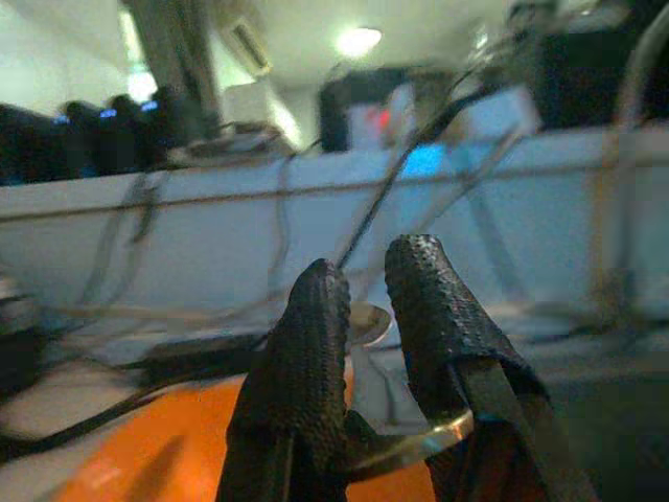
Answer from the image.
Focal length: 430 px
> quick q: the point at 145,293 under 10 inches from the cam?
no
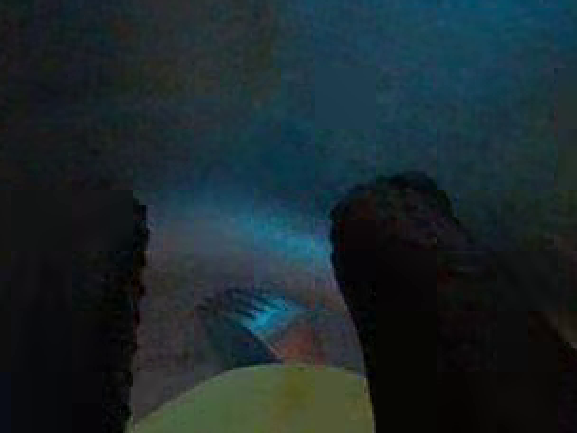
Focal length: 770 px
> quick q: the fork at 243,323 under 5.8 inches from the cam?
no
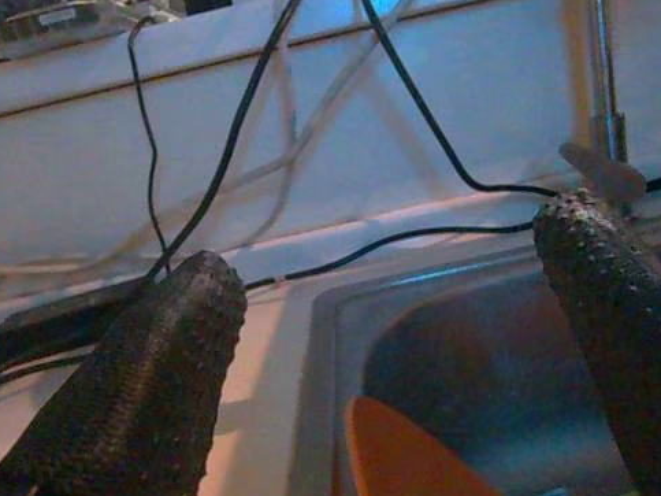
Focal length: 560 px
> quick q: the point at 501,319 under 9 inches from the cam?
no
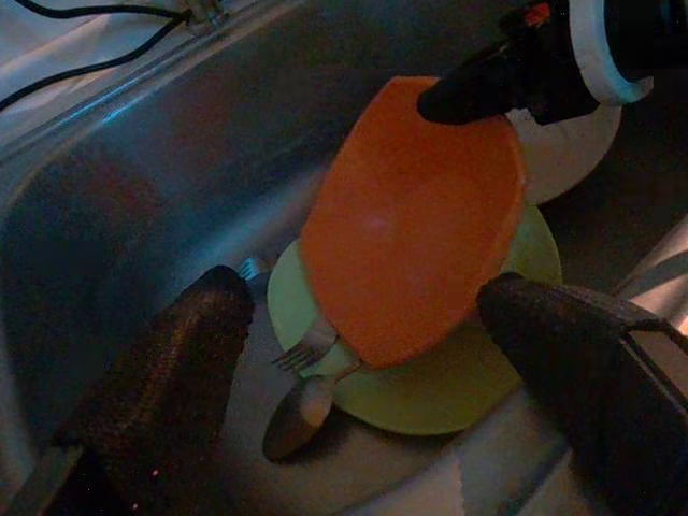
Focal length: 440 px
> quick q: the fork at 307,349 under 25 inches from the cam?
yes
